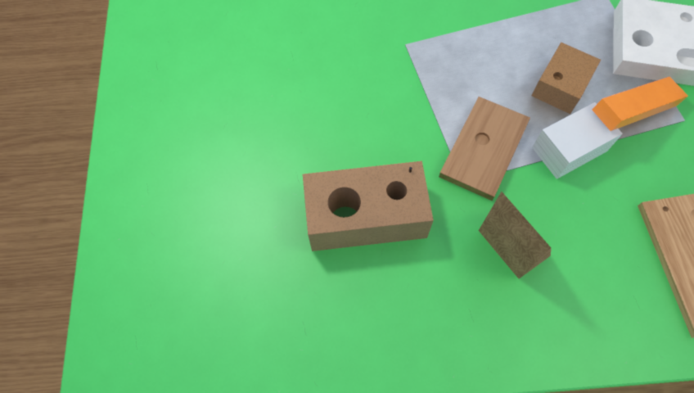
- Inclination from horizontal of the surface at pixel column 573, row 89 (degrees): 1 deg
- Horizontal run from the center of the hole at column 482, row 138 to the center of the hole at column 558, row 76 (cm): 14.7 centimetres
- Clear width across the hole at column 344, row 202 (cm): 4.3 centimetres
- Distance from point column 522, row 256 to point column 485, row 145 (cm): 18.7 centimetres
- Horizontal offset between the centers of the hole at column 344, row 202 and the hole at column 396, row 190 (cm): 7.1 centimetres
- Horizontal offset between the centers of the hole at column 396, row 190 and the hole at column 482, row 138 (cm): 16.9 centimetres
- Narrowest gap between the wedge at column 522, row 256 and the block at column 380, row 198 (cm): 7.3 centimetres
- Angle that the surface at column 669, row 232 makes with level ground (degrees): 0 deg
